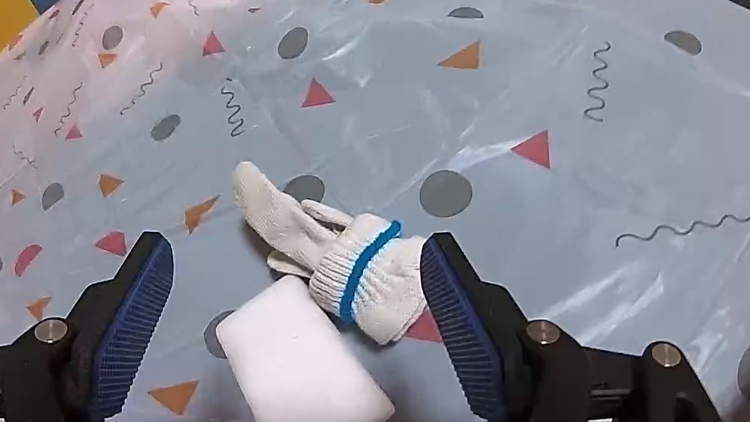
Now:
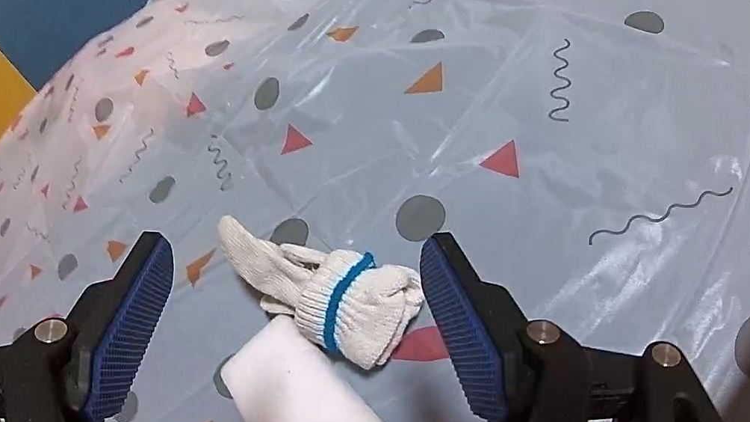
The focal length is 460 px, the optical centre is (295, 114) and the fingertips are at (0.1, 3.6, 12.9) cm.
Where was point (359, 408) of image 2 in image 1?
[367, 385]
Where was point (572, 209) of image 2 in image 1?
[600, 208]
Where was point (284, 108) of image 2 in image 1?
[309, 61]
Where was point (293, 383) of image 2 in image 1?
[297, 352]
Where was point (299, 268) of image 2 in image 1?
[322, 228]
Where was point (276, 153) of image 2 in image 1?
[294, 105]
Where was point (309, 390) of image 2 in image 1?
[315, 362]
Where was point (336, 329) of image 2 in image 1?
[356, 297]
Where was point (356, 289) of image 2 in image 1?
[383, 258]
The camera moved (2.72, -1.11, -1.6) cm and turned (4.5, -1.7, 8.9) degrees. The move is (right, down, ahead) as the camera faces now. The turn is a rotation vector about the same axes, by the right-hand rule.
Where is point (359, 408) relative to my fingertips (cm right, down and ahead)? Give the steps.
Same point in image 1: (367, 385)
Lens distortion: too large to triangulate
Estimated depth ~ 18.0 cm
Right of the camera ~ 3.0 cm
Down from the camera ~ 13.6 cm
From the fingertips = (right, down, depth) - fingertips = (3.0, 13.6, 18.0) - (0.1, 3.6, 12.9) = (2.9, 10.0, 5.1) cm
Would the fingertips close on that exact spot? no
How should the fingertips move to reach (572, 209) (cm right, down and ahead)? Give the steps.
Same point in image 1: (600, 208)
Lens distortion: too large to triangulate
Estimated depth ~ 20.8 cm
Right of the camera ~ 14.7 cm
Down from the camera ~ 5.0 cm
From the fingertips = (right, down, depth) - fingertips = (14.7, 5.0, 20.8) - (0.1, 3.6, 12.9) = (14.6, 1.4, 7.9) cm
Would the fingertips close on that exact spot? no
